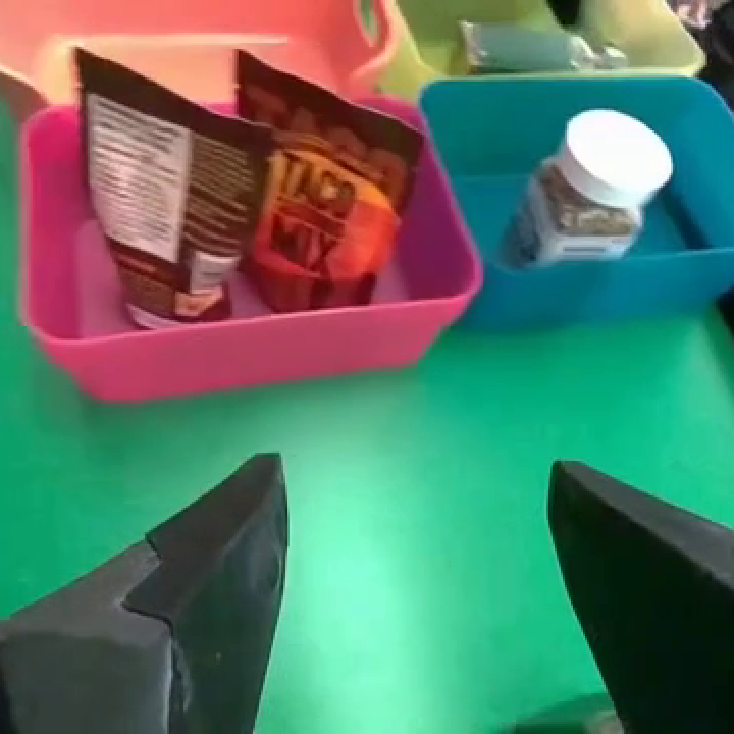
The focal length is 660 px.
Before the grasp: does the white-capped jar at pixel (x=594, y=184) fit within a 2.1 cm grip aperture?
no
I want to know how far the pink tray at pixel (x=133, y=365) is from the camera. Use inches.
10.5 in
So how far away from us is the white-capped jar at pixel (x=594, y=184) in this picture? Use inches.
10.6 in
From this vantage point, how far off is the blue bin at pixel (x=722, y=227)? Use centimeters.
38.2 cm
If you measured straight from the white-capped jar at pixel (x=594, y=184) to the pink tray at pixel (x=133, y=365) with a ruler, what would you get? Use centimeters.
20.2 cm
